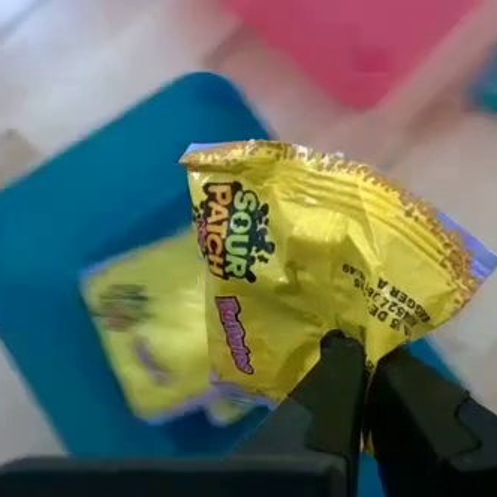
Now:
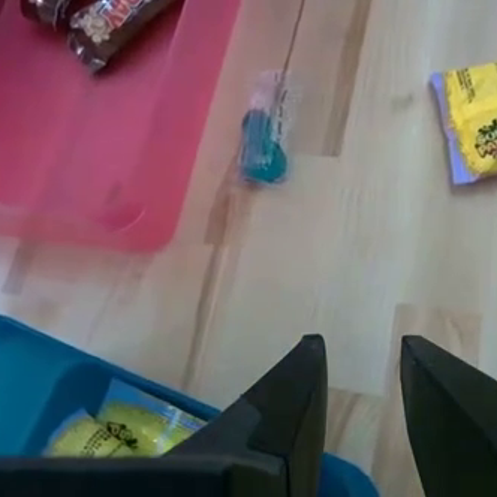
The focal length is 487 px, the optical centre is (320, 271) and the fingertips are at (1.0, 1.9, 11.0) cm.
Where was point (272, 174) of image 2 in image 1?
out of view
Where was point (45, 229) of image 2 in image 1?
[272, 25]
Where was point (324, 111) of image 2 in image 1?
out of view
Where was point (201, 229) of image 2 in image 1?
[405, 117]
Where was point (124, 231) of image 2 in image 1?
[362, 77]
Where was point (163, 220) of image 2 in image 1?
[384, 88]
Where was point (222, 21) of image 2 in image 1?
out of view
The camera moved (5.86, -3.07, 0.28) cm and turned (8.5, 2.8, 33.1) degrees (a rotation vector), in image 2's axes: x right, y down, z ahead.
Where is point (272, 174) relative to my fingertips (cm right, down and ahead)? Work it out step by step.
In image 1: out of view, so can't triangulate
Depth ≈ 27.7 cm
Right of the camera = (x - centre x) * depth / focal length = (272 - 320) * 27.7 / 487 = -2.7 cm
Down from the camera = (y - centre y) * depth / focal length = (174 - 271) * 27.7 / 487 = -5.5 cm
Offset = (right, down, depth) - fingertips = (-2.7, -5.5, 27.7) - (1.0, 1.9, 11.0) = (-3.7, -7.4, 16.7) cm
Between the fingers? no
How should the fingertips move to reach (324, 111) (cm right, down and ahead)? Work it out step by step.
In image 1: out of view, so can't triangulate
Depth ≈ 29.0 cm
Right of the camera = (x - centre x) * depth / focal length = (324 - 320) * 29.0 / 487 = 0.2 cm
Down from the camera = (y - centre y) * depth / focal length = (111 - 271) * 29.0 / 487 = -9.5 cm
Offset = (right, down, depth) - fingertips = (0.2, -9.5, 29.0) - (1.0, 1.9, 11.0) = (-0.8, -11.4, 18.0) cm
Between the fingers? no
